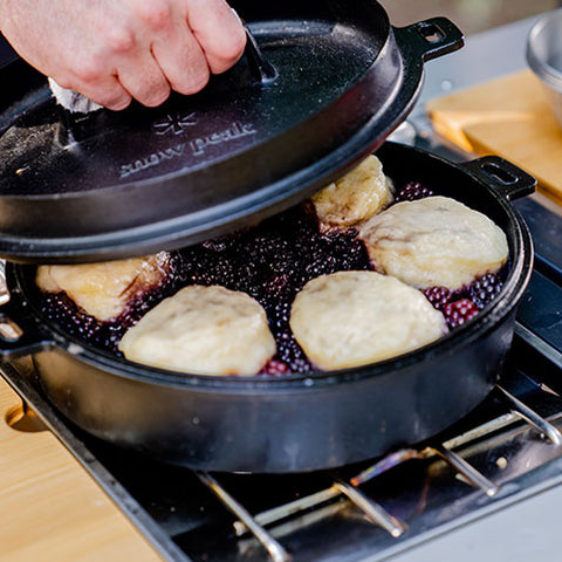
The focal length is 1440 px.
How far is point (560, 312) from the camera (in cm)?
80.2
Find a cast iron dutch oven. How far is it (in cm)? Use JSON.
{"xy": [283, 401], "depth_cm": 66.0}
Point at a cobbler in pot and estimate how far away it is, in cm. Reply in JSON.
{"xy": [282, 273], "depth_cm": 76.2}
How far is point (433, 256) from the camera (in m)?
0.73
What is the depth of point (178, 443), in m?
0.69
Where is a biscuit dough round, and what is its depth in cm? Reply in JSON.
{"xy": [203, 334], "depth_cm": 68.6}
